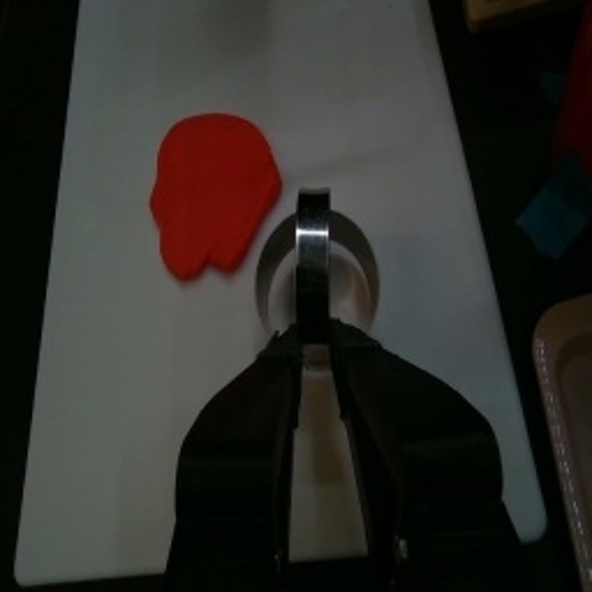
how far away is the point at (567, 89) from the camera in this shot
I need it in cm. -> 16.9 cm
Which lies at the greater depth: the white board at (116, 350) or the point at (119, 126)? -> the point at (119, 126)
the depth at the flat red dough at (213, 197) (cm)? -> 22.0 cm
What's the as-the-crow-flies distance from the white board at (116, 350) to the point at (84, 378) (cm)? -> 2.4 cm
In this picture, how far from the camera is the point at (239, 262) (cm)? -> 21.2 cm
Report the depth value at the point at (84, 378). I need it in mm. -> 222 mm
